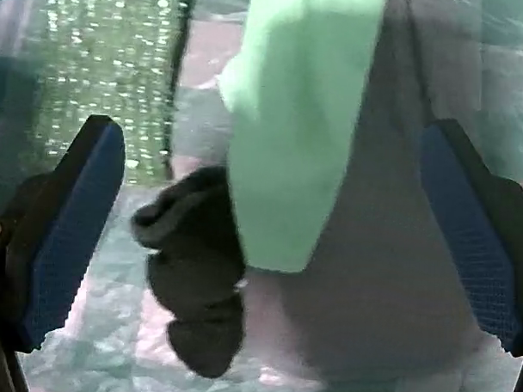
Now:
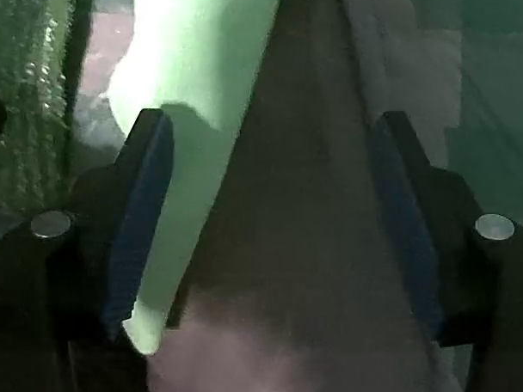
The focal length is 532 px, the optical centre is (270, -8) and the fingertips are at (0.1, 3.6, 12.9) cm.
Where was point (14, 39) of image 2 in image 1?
[124, 38]
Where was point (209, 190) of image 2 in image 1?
[334, 169]
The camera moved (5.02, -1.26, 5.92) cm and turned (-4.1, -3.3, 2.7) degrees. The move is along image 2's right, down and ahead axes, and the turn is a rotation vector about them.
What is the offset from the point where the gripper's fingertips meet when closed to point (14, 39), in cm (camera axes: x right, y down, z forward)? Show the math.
Match in image 1: (124, 38)
Lens distortion: too large to triangulate
Depth ≈ 20.3 cm
Right of the camera ≈ -10.7 cm
Down from the camera ≈ 1.9 cm
Offset = (right, down, depth) - fingertips = (-10.7, 1.9, 20.3) - (0.1, 3.6, 12.9) = (-10.8, -1.7, 7.4) cm
If I closed now, would that point be between the fingertips? no
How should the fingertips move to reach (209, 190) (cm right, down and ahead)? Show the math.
Match in image 1: (334, 169)
Lens distortion: large, but it has little effect on this depth
With the camera's turn undone = (334, 169) rotated by (4.1, 3.3, -2.7) degrees = (371, 125)
Parallax in x = 371 - 209 = 162 px
Pixels from centre = 371 - 270 = 101 px
Depth = (focal length × move right - pixels from centre × move ahead) / parallax = (532 × 5.02 - 101 × 5.92) / 162 = (2670.64 - 597.92) / 162 = 2072.72 / 162 = 12.8 cm
Right of the camera ≈ -1.6 cm
Down from the camera ≈ 5.0 cm
Offset = (right, down, depth) - fingertips = (-1.6, 5.0, 12.8) - (0.1, 3.6, 12.9) = (-1.7, 1.4, -0.1) cm
If I closed now, would that point be between the fingertips? maybe
